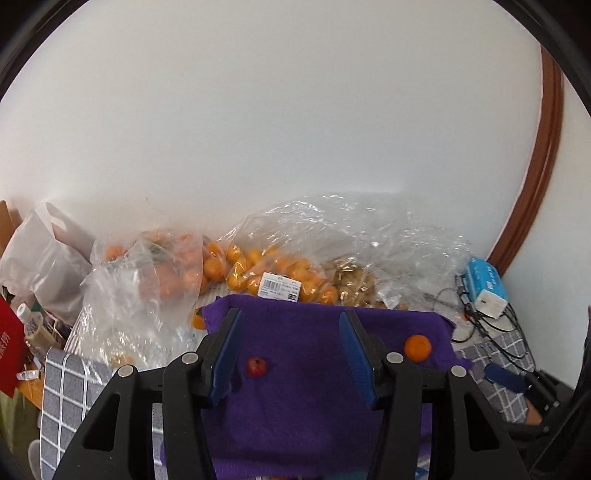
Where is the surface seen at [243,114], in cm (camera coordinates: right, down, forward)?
(-6.8, -20.1, 27.3)

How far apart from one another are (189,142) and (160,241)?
15.4 cm

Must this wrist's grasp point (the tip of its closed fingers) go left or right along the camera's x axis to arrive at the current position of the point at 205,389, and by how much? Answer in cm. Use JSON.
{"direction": "left", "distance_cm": 2.8}

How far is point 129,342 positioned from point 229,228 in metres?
0.245

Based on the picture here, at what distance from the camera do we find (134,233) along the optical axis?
0.365 m

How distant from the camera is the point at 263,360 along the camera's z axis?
9.81 inches

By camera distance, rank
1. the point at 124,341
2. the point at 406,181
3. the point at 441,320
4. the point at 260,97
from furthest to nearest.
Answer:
the point at 406,181 > the point at 441,320 > the point at 260,97 > the point at 124,341

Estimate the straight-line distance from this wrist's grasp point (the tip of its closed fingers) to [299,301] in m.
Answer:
0.194

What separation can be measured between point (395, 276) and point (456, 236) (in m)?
0.151

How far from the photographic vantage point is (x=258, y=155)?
12.31 inches

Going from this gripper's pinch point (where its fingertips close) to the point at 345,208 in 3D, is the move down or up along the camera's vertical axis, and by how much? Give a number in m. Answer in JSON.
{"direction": "up", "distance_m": 0.099}

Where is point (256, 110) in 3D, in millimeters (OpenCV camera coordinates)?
(-49, -205, 271)

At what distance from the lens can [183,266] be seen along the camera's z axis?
28.7 cm

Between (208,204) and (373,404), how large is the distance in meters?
0.360

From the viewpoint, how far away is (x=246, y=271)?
0.325m

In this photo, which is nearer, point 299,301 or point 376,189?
point 299,301

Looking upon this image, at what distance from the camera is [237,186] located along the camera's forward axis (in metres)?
0.339

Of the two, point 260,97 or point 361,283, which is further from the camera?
point 361,283

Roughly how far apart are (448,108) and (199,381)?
476mm

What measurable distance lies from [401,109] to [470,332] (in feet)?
1.371

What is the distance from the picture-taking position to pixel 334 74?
0.242 m

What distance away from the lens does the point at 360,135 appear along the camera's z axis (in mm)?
302

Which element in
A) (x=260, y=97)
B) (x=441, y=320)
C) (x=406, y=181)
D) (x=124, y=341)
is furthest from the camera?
(x=406, y=181)

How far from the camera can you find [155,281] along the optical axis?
0.802ft

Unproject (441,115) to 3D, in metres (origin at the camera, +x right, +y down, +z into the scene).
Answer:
(0.260, -0.245, 0.274)

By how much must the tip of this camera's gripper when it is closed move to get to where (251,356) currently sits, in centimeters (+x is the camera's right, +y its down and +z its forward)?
(-4.8, 8.5, 11.9)

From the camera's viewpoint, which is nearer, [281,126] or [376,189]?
[281,126]
